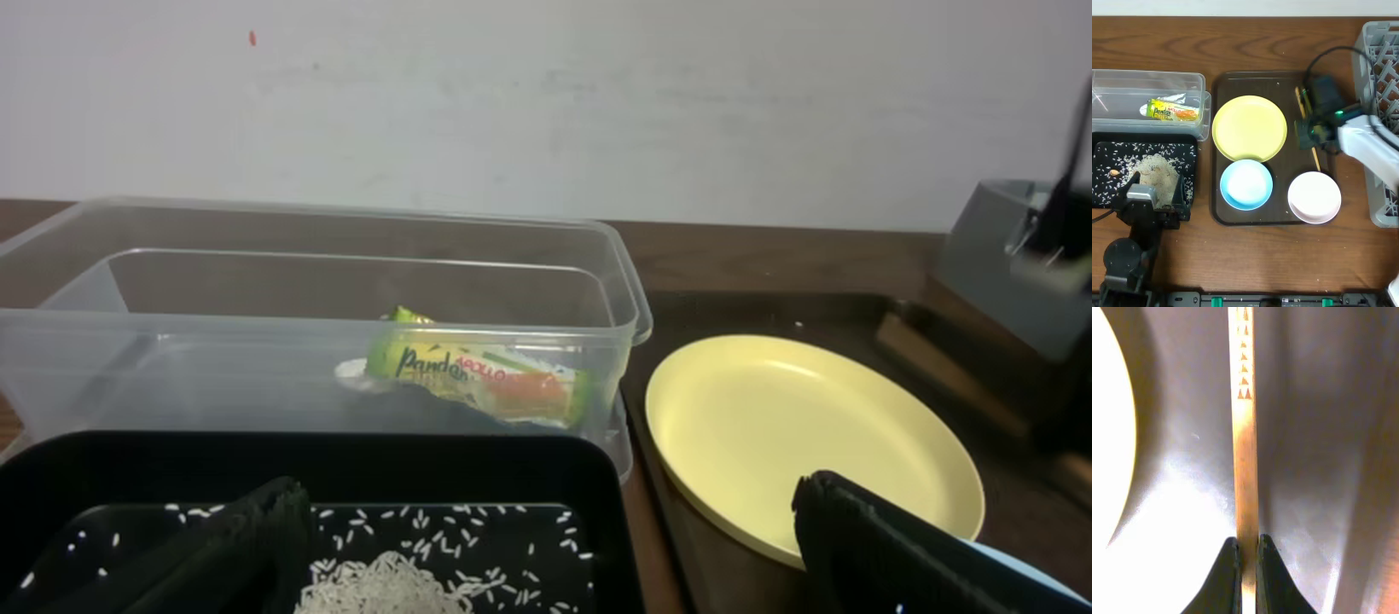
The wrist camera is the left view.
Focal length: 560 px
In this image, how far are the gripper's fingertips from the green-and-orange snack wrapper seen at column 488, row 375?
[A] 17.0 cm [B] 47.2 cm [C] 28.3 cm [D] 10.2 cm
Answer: [A] 17.0 cm
